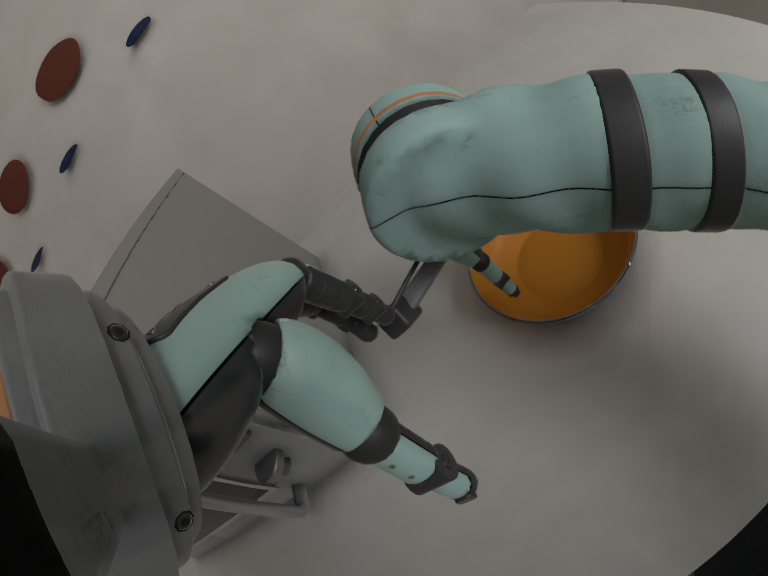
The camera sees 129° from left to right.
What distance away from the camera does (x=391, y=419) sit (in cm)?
9.2

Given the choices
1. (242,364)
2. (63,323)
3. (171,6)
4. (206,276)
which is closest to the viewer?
(63,323)

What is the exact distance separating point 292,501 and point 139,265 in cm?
40.9

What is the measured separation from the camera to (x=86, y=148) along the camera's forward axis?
74.3cm

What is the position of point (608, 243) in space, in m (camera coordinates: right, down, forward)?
(0.231, -0.046, 0.296)

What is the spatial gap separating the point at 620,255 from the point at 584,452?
188 millimetres

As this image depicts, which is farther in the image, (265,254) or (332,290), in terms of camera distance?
(265,254)

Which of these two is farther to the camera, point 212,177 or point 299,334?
point 212,177

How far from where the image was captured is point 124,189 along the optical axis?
0.877 m

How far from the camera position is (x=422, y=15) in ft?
2.883

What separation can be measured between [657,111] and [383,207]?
11.4cm

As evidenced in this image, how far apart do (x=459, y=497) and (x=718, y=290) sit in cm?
29.9

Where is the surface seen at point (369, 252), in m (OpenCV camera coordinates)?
(-0.026, -0.064, 0.609)

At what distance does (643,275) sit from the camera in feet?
0.866

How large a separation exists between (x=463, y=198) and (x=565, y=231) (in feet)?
0.148

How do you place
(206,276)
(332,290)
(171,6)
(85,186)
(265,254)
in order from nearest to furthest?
(332,290), (206,276), (265,254), (171,6), (85,186)

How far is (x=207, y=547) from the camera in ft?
1.728

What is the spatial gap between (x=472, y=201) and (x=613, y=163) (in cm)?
5.7

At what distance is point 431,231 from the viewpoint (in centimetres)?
15.2

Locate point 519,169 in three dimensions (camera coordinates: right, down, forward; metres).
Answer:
(0.048, -0.042, 0.109)

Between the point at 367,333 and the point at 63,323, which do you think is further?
the point at 367,333

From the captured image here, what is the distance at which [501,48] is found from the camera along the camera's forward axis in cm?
63.8

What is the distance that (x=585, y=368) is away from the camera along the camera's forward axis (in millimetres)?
273
